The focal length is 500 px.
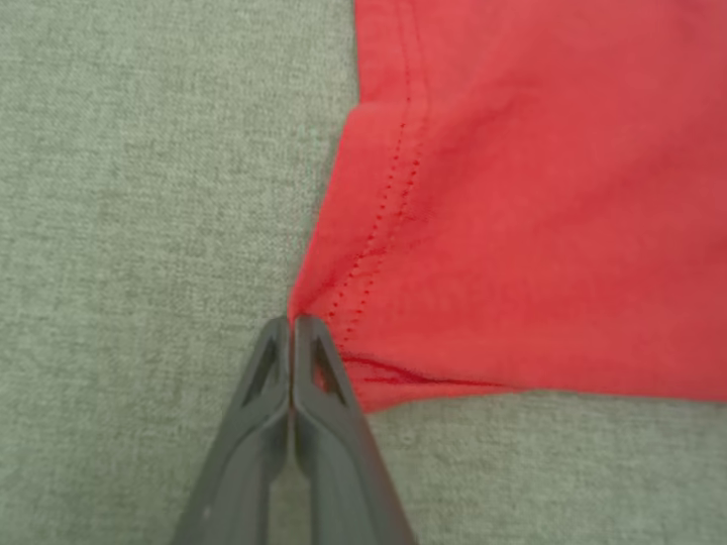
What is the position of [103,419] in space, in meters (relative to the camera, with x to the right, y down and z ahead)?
(-0.047, 0.027, 0.082)

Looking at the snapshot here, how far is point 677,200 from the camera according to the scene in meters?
0.134

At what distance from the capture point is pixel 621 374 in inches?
4.42

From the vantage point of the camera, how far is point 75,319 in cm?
8.7

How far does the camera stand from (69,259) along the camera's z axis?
0.299ft

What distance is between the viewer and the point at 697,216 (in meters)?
0.133

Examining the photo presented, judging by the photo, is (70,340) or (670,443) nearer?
(70,340)

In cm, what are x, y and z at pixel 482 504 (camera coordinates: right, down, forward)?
(2.2, 4.3, 9.5)

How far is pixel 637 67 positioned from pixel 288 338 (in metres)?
0.129

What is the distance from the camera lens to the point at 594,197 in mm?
128

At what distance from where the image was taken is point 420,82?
0.129 meters

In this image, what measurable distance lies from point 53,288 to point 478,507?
9.2 centimetres

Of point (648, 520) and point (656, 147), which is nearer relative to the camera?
point (648, 520)

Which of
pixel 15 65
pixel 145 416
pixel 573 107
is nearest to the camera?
pixel 145 416

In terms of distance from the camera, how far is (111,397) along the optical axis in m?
0.084

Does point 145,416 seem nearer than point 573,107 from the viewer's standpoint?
Yes

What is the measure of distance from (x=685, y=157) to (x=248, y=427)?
5.20 inches

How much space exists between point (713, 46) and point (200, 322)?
0.557 feet

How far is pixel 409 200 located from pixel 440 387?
0.041 metres

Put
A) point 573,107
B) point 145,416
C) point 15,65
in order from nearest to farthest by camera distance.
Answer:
1. point 145,416
2. point 15,65
3. point 573,107

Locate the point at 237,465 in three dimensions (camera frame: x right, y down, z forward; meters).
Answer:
(-0.017, 0.027, 0.066)

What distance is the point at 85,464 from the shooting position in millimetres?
79

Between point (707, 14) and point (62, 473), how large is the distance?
21.4cm
